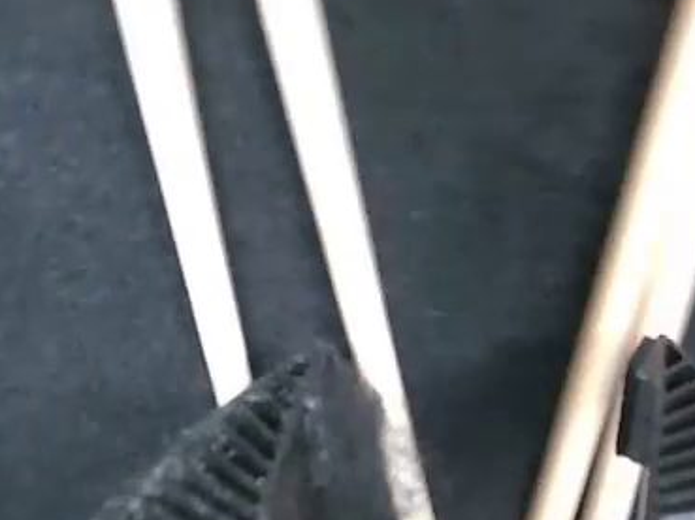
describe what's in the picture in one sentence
Several long, thin, pale wooden-looking sticks lie on a dark surface, with two black ridged gripper fingers in view at the bottom and right.
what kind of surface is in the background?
a dark, blackish-grey surface
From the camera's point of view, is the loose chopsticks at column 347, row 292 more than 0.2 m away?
No.
